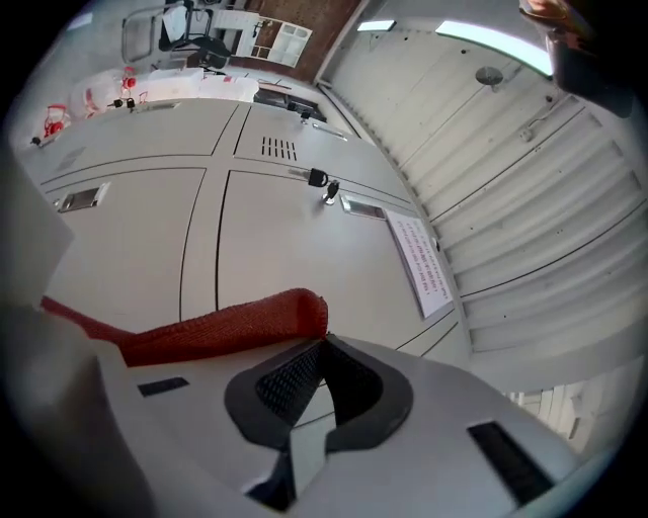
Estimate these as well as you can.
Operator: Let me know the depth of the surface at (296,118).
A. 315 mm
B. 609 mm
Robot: A. 315 mm
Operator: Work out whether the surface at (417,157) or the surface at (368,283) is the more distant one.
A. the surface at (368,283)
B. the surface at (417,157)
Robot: B. the surface at (417,157)
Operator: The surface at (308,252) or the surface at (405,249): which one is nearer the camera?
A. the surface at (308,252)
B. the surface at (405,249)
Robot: A. the surface at (308,252)
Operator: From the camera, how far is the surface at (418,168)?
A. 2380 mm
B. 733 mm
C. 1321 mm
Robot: C. 1321 mm
